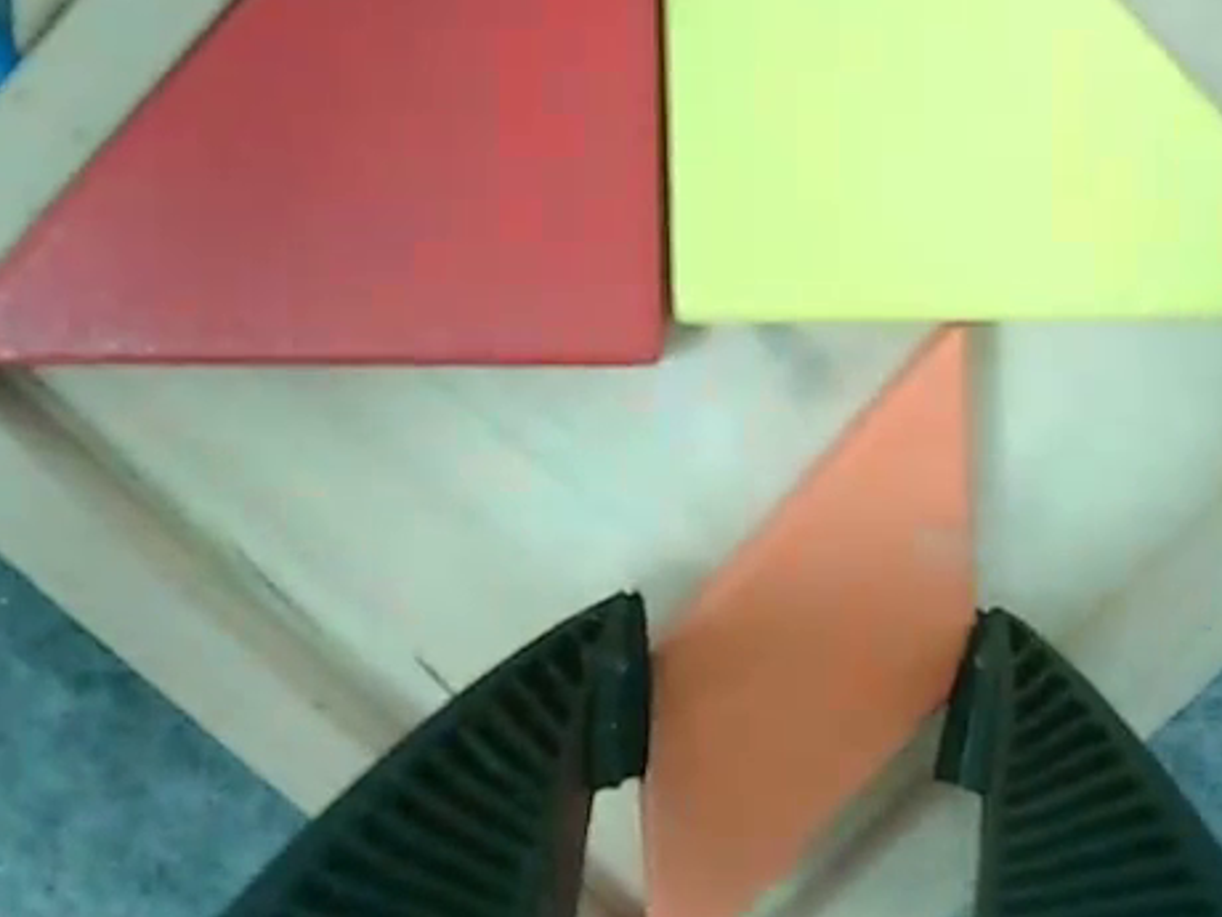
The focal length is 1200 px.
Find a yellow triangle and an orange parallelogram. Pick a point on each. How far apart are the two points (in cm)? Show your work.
Yellow triangle: at (941, 83), depth ≈ 12.0 cm
Orange parallelogram: at (808, 615), depth ≈ 13.1 cm
Difference across the image ≈ 5.6 cm
Depth difference = 13.1 - 12.0 = 1.1 cm
Straight-line distance = √(difference across the image² + depth difference²) = √(5.6² + 1.1²) = 5.7 cm
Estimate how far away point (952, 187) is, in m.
0.12
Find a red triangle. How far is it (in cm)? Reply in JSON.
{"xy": [410, 136], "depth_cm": 12.3}
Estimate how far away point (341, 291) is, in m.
0.12
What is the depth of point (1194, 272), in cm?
12.3
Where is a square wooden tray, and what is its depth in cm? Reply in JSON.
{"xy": [144, 615], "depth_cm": 13.1}
